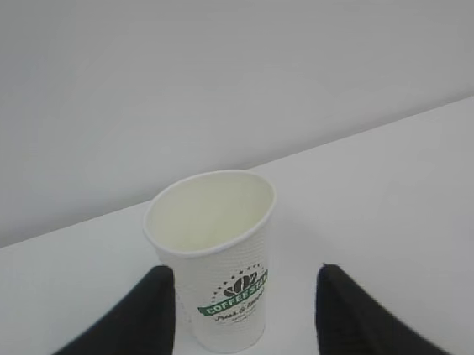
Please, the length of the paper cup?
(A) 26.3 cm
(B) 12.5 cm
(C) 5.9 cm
B
